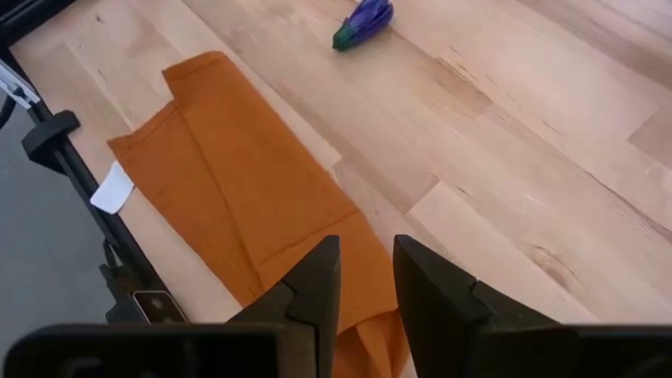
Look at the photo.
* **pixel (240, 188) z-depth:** 33.1 centimetres.
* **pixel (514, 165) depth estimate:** 30.9 centimetres.
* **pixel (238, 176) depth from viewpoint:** 33.5 centimetres.
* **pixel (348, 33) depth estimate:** 35.4 centimetres.
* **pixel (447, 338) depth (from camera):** 6.8 centimetres.
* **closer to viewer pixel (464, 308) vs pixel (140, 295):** Pixel (464, 308).
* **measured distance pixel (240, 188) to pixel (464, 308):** 29.1 centimetres.
